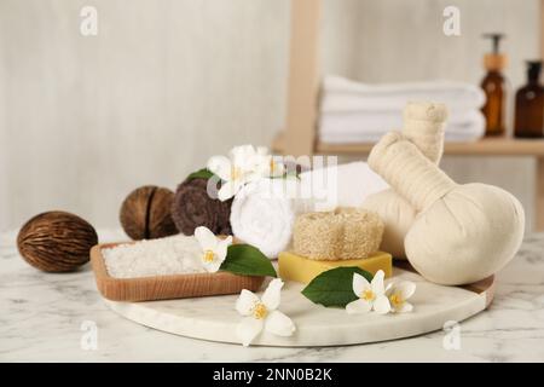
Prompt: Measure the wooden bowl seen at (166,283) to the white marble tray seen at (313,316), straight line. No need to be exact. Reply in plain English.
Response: Estimated: 12 centimeters.

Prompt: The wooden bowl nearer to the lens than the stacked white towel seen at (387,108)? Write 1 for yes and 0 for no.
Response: 1

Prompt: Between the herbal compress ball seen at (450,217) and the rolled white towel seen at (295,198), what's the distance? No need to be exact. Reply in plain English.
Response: Roughly 16 centimeters in a straight line.

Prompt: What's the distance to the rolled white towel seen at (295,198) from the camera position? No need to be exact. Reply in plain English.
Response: Its depth is about 109 centimeters.

